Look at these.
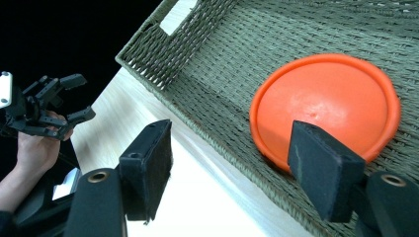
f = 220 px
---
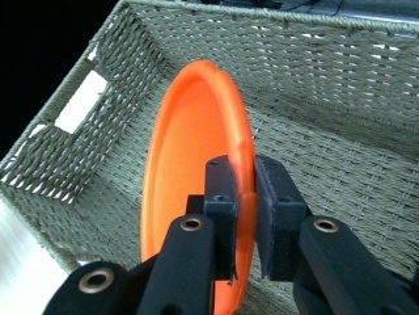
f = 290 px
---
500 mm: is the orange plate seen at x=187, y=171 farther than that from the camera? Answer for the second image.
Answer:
No.
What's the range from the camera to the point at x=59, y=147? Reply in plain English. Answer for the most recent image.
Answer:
The estimated depth of the point at x=59, y=147 from the camera is 348 mm.
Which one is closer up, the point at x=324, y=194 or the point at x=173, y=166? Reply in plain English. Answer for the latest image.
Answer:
Between the point at x=324, y=194 and the point at x=173, y=166, the one more in the foreground is the point at x=173, y=166.
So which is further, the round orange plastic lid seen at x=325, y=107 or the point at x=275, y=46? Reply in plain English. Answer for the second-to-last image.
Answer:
Of the round orange plastic lid seen at x=325, y=107 and the point at x=275, y=46, the camera is farther from the point at x=275, y=46.
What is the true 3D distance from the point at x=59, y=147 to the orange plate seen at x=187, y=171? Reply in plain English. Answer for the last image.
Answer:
distance from the point at x=59, y=147 to the orange plate seen at x=187, y=171 is roughly 214 mm
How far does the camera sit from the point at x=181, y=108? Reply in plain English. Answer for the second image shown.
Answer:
Looking through the camera, the point at x=181, y=108 is about 220 mm away.
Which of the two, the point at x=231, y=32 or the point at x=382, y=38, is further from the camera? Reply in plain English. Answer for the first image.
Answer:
Comparing the point at x=231, y=32 with the point at x=382, y=38, the object at greater depth is the point at x=231, y=32.
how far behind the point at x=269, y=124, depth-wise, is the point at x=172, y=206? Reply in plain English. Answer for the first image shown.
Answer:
How much farther the point at x=172, y=206 is than the point at x=269, y=124 from the camera: 50 mm.
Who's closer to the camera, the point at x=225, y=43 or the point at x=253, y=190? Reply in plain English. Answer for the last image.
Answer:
Between the point at x=225, y=43 and the point at x=253, y=190, the one that comes first in depth is the point at x=253, y=190.
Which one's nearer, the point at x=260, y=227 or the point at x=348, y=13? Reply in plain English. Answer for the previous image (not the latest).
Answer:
Comparing the point at x=260, y=227 and the point at x=348, y=13, the smaller distance from the camera belongs to the point at x=260, y=227.
